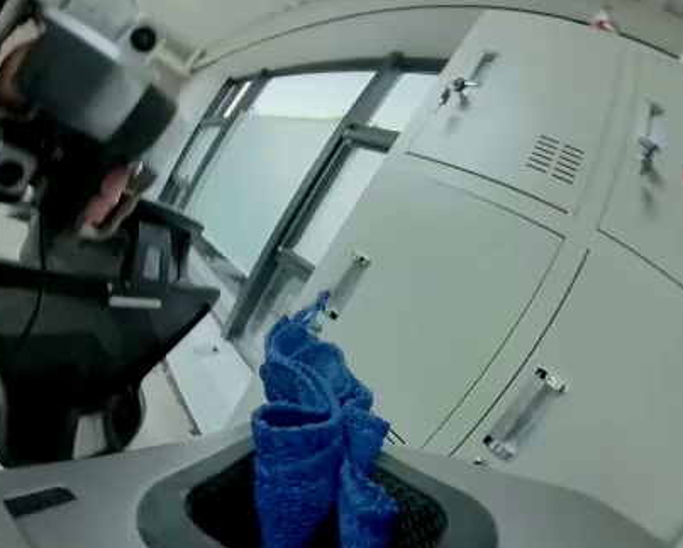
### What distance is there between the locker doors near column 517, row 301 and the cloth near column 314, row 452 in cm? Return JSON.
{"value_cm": 29.0}

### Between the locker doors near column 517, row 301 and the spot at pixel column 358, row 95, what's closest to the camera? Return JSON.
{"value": "locker doors near column 517, row 301"}

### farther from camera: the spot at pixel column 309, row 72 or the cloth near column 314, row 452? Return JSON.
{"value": "spot at pixel column 309, row 72"}

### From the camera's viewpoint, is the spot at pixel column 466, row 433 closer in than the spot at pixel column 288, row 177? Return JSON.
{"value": true}

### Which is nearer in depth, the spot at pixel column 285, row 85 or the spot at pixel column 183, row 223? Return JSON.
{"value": "spot at pixel column 183, row 223"}

